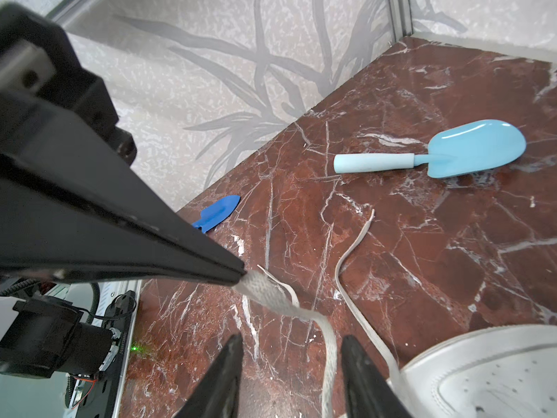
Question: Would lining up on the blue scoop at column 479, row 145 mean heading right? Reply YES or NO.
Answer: YES.

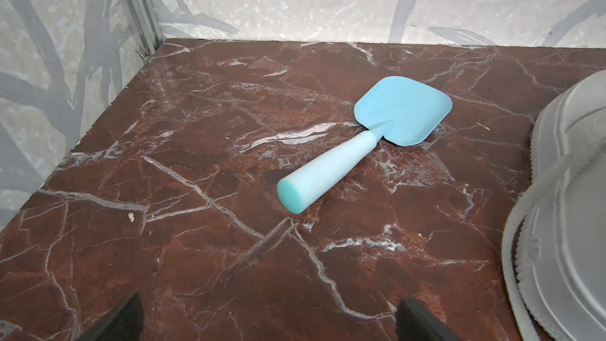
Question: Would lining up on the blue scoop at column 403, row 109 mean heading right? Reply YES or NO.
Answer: YES.

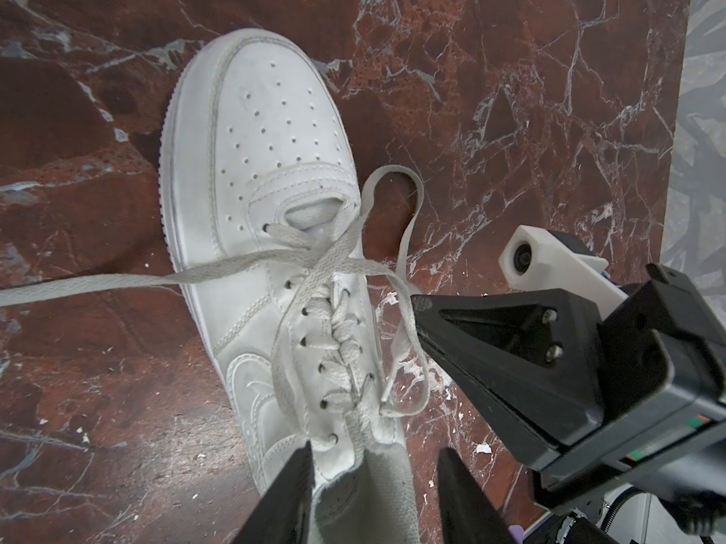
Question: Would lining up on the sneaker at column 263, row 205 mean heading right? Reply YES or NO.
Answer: NO.

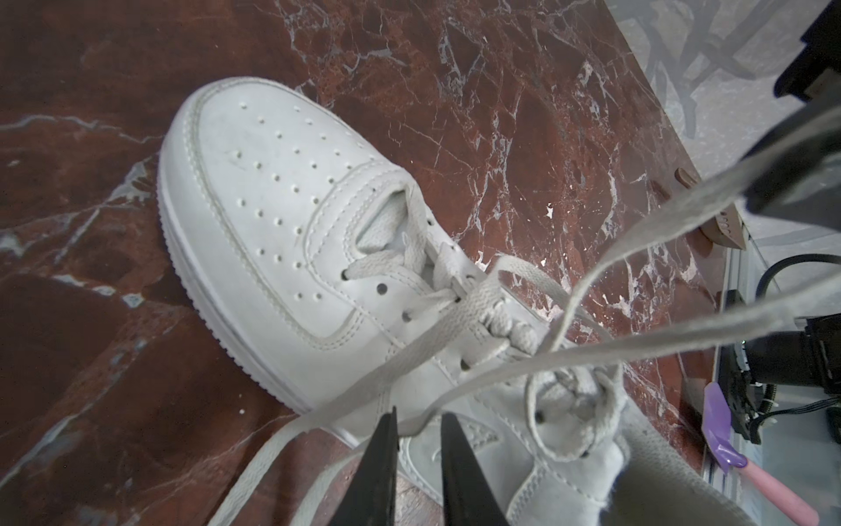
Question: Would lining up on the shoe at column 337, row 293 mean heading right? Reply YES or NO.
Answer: NO.

